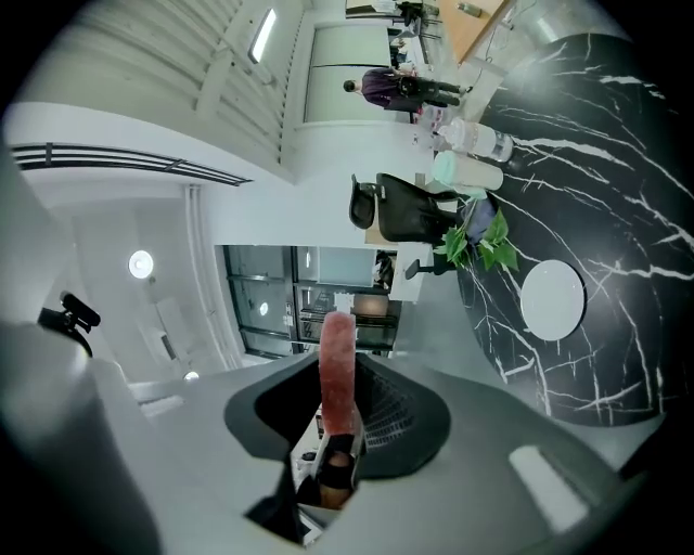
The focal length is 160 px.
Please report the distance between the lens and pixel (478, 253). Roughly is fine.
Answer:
0.5 m.
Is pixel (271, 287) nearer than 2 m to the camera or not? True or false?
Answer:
False.
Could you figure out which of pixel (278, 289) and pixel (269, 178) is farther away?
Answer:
Pixel (278, 289).
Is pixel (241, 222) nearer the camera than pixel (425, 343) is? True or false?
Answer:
False.
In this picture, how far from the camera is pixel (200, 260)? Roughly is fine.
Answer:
3.2 m.
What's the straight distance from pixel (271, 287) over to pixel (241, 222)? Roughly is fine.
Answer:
1.8 m.
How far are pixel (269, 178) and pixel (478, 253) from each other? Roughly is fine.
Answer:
2.9 m.
